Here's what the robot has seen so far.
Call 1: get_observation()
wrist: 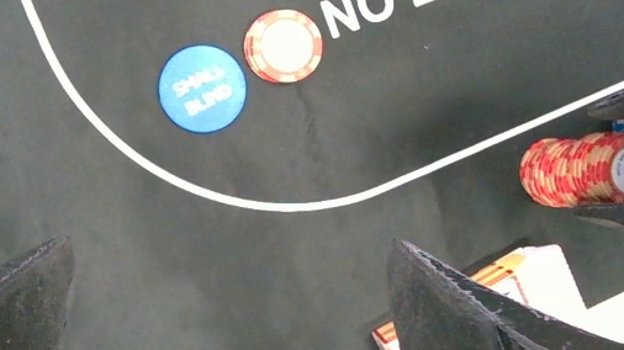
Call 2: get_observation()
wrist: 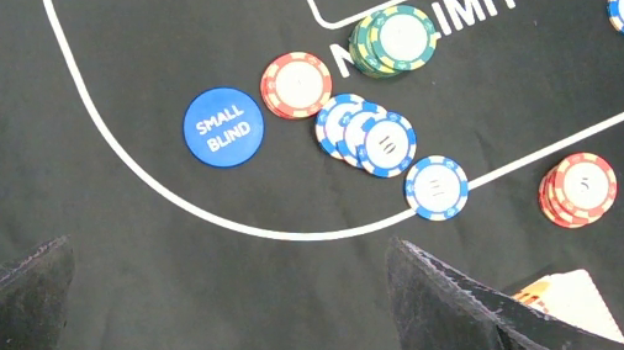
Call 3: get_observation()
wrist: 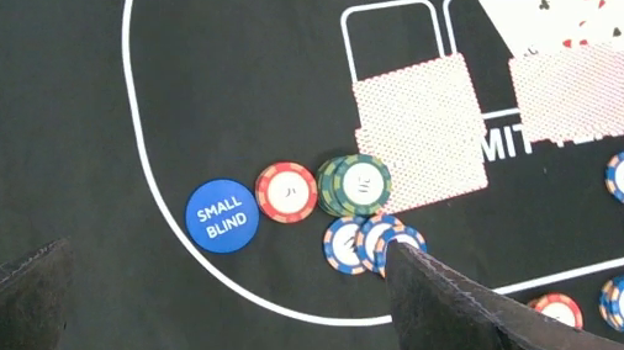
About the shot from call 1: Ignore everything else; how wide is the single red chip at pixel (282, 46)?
1.8 inches, roughly.
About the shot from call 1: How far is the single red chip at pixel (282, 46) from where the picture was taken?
Roughly 11.6 inches from the viewpoint.
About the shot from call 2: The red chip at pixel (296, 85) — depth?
About 12.6 inches.
